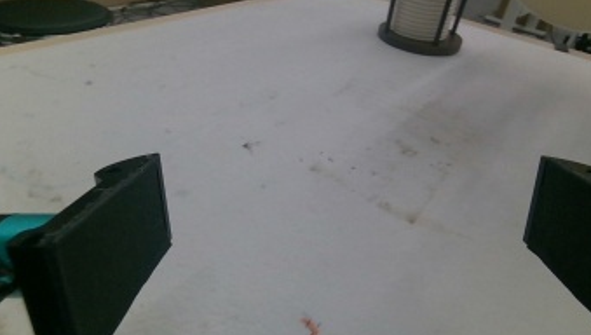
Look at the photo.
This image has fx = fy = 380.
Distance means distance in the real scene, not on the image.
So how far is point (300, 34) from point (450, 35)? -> 0.194 m.
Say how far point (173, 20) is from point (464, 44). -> 0.376 m.
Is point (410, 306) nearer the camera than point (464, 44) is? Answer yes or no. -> Yes.
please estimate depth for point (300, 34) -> 0.462 m.
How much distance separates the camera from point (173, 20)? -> 0.456 m.
